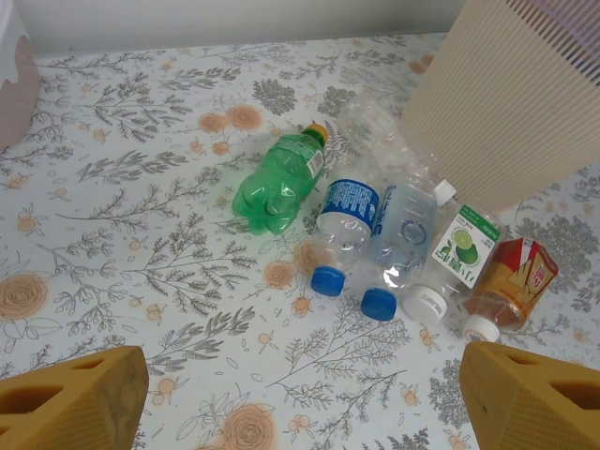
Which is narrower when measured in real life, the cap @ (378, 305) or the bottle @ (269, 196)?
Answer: cap
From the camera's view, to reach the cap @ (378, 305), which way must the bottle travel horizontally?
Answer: right
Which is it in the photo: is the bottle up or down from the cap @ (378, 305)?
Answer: up
